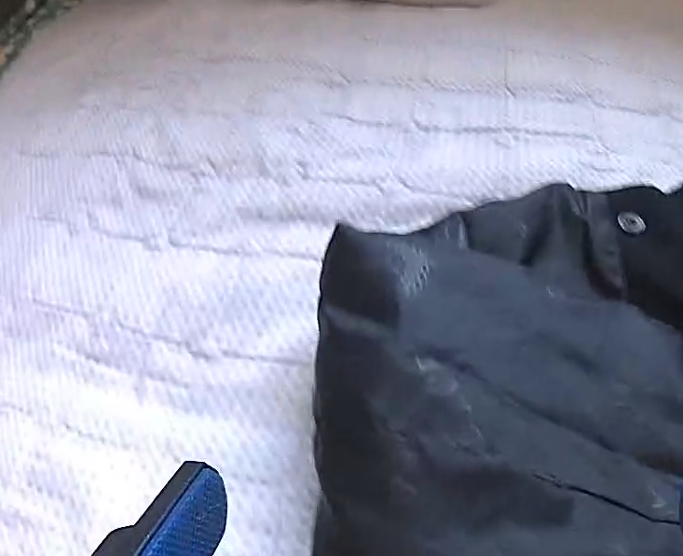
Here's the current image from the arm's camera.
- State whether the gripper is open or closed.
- It appears to be open, though only one finger is clearly in view.
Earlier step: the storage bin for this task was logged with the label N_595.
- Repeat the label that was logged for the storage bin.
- N_595
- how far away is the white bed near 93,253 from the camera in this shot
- 36.3 cm
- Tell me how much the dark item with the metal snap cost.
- Can't tell from a photo.
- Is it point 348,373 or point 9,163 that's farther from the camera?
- point 9,163
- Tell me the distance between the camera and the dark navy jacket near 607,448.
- 19.7 cm
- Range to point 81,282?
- 34.6 cm
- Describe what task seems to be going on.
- The gripper seems to be handling a dark garment or similar fabric item laid on a bed, perhaps to pick it up or fold it.
